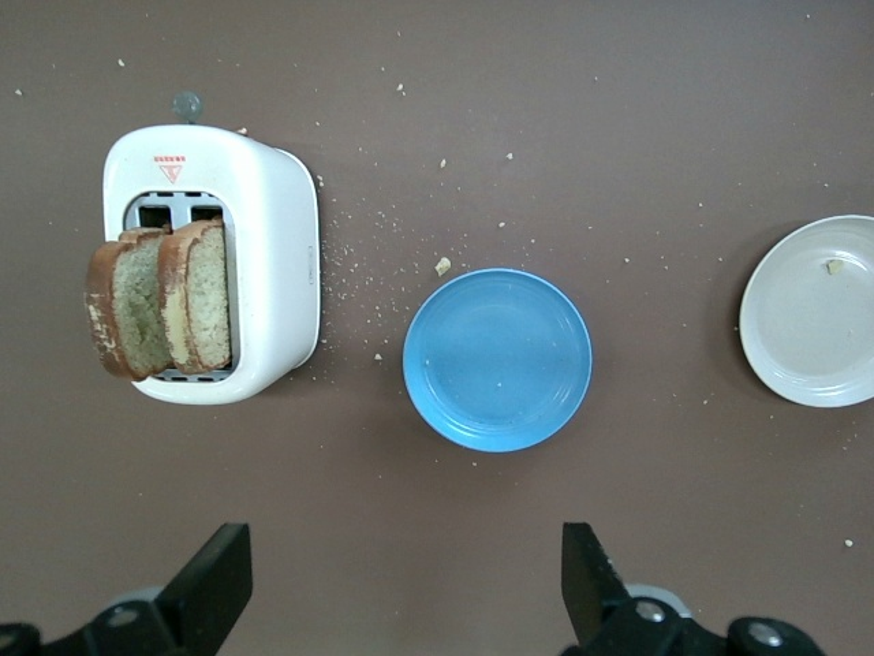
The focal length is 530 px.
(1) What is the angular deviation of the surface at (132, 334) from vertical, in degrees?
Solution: 1
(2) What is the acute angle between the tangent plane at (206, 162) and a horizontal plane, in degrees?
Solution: 5
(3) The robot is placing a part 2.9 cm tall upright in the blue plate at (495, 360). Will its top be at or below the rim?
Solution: No
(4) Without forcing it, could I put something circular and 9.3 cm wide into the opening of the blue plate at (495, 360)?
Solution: Yes
